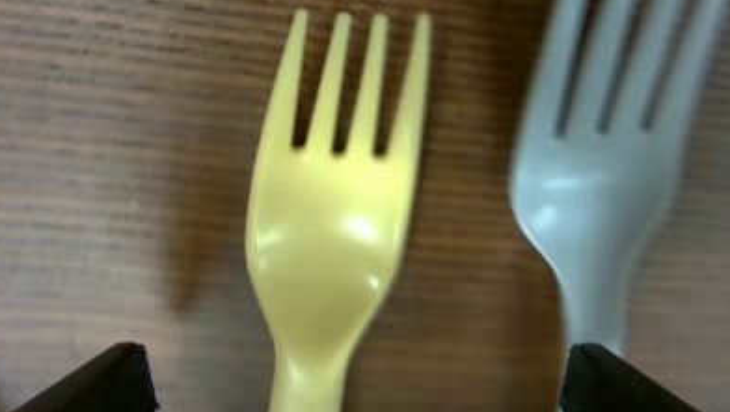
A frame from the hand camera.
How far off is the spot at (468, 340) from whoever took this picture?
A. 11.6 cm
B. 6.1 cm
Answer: A.
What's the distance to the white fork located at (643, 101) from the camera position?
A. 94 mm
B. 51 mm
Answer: A.
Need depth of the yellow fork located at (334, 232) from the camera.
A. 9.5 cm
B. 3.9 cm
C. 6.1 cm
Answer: A.
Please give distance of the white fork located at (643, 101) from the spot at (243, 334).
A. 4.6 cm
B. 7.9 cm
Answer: B.
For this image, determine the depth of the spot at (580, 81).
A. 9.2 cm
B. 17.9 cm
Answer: A.
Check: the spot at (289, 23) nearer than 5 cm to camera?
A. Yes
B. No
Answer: B.
